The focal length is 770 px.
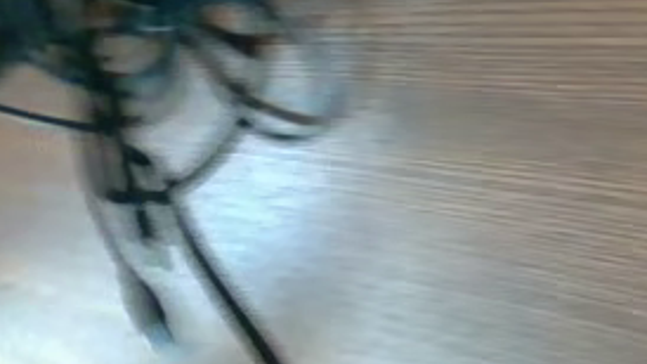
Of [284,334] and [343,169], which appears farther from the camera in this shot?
[284,334]

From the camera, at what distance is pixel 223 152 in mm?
302

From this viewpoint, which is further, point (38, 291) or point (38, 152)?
point (38, 291)

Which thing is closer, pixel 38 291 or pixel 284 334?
pixel 284 334

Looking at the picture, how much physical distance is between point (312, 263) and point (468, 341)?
2.66 inches

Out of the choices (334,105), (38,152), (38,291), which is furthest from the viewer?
(38,291)

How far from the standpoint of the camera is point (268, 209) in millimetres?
300

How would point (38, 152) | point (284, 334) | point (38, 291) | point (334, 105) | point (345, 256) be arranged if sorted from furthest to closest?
point (38, 291), point (38, 152), point (284, 334), point (345, 256), point (334, 105)

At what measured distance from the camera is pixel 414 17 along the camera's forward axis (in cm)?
22.2

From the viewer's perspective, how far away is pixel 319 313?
1.015ft

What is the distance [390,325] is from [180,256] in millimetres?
115

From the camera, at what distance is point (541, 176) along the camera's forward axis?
0.719 feet

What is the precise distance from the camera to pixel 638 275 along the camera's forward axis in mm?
214

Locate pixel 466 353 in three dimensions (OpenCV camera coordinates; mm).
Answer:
(51, 61, 269)

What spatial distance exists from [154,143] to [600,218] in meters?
0.189

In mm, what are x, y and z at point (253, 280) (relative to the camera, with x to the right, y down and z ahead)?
(-30, 42, 327)

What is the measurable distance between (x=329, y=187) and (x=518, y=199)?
0.238 feet

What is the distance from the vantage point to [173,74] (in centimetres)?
29.9

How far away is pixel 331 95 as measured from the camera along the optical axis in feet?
0.836

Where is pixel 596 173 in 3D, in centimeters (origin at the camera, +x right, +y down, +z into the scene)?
(7.4, -0.2, 20.9)

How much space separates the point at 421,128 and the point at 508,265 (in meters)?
0.051

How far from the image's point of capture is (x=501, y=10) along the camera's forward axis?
0.205m

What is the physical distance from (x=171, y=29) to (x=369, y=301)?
0.413 ft
